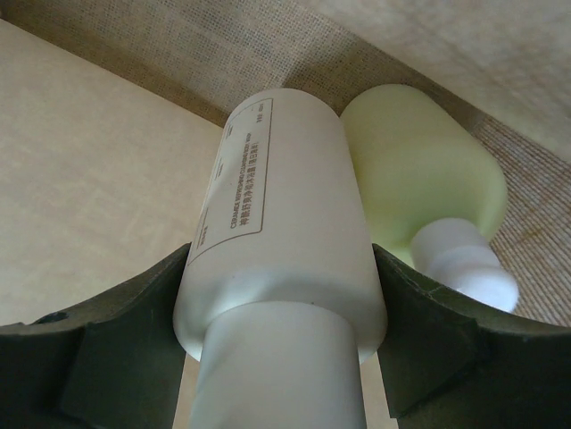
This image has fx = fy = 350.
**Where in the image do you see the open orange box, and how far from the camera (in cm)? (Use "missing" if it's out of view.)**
missing

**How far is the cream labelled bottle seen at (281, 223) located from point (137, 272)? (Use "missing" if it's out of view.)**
That's roughly 8.6 centimetres.

